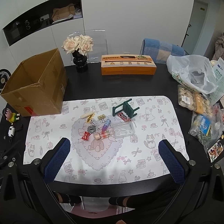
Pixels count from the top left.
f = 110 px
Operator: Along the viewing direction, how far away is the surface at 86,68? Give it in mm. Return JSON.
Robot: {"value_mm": 638}
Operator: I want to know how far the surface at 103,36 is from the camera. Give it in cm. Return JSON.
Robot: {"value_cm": 95.7}
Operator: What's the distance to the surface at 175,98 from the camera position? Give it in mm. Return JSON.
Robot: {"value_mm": 530}
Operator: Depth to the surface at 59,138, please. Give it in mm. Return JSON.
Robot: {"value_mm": 425}
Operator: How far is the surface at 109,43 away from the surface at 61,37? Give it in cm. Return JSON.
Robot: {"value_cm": 65.2}
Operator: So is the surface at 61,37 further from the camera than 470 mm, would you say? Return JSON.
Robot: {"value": true}
